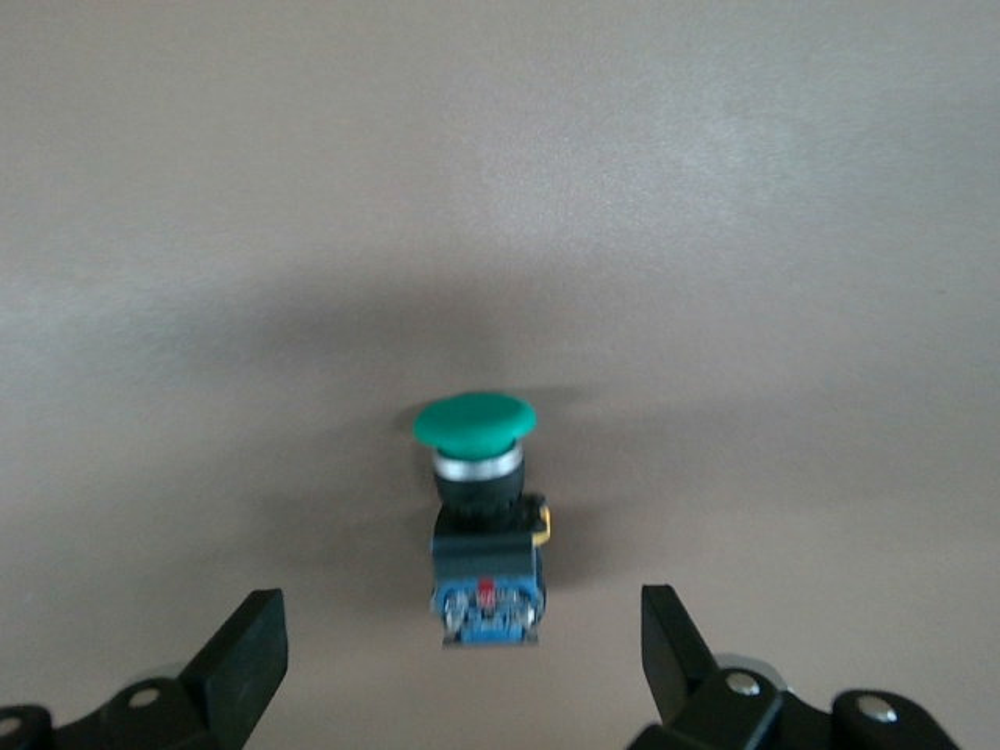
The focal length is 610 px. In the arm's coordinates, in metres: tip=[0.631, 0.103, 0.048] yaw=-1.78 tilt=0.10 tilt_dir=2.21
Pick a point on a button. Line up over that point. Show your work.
Button: pixel (477, 507)
Going straight down, the gripper lands at: (474, 551)
Gap right in the image ≈ 0.001 m
Gap up in the image ≈ 0.014 m
Image right, in the arm's axes = (cos(yaw), sin(yaw)) = (cos(-1.78), sin(-1.78)) = (-0.208, -0.978)
Image up, in the arm's axes = (-sin(yaw), cos(yaw)) = (0.978, -0.208)
Move = gap right × image right + gap up × image up = 0.001 × (-0.208, -0.978) + 0.014 × (0.978, -0.208) = (0.013, -0.004) m
Goal = tip + move = (0.631, 0.103) + (0.013, -0.004) = (0.644, 0.099) m
Length of the move = √(0.013² + (-0.004)²) = 0.014 m
Lined up to begin with (within 0.02 m)? 0.014 < 0.02, so yes
